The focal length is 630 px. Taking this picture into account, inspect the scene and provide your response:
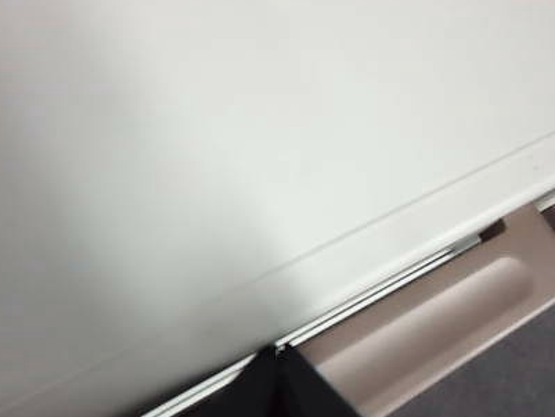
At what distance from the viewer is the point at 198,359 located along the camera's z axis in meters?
0.116

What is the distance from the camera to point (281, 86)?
13.2 cm

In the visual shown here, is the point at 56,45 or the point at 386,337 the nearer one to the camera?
the point at 56,45

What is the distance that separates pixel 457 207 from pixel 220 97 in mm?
56

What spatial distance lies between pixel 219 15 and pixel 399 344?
0.090 meters

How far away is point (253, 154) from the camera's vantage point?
12.7 cm

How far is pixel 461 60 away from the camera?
0.145 metres

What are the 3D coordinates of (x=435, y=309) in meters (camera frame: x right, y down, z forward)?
(0.042, 0.027, 0.164)

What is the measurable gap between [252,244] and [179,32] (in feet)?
0.148

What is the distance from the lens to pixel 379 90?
0.453 feet

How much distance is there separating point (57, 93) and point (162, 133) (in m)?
0.020

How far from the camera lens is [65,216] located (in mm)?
115

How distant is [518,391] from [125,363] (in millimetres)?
318

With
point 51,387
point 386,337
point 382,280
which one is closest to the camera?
point 51,387

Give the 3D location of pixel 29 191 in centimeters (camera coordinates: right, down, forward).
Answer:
(-4.5, -0.3, 11.4)

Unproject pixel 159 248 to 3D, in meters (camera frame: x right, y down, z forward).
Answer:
(-0.022, 0.008, 0.118)

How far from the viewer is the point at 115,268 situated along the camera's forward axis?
0.115 metres

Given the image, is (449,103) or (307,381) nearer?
(307,381)

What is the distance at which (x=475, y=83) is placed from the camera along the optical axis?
145 millimetres

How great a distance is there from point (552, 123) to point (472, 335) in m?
0.057

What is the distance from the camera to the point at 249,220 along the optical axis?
12.4 centimetres

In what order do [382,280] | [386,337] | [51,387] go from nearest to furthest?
[51,387] < [382,280] < [386,337]

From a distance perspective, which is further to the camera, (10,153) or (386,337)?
(386,337)
